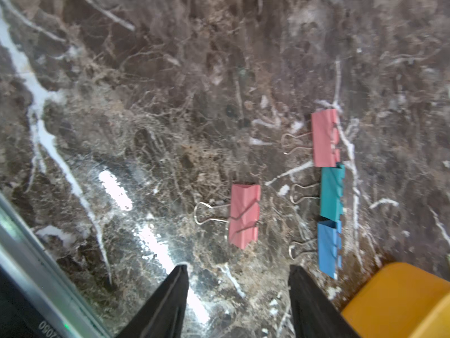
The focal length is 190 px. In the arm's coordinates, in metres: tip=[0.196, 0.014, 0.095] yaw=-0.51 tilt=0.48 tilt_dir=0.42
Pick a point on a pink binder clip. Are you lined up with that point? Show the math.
Pink binder clip: at (243, 206)
Where the gripper would land: (212, 218)
Error right in the picture ~ 0.024 m
Error up in the picture ~ 0.015 m
Picture right, in the arm's axes = (cos(yaw), sin(yaw)) = (cos(-0.51), sin(-0.51)) = (0.873, -0.488)
Picture up, in the arm's axes = (-sin(yaw), cos(yaw)) = (0.488, 0.873)
Move = error right * picture right + error up * picture up = 0.024 * (0.873, -0.488) + 0.015 * (0.488, 0.873) = (0.028, 0.001) m
Target = tip + move = (0.196, 0.014) + (0.028, 0.001) = (0.224, 0.015) m
Distance to move = sqrt(0.028**2 + 0.001**2) = 0.028 m
Lined up (within 0.02 m)? 0.028 >= 0.02, so no
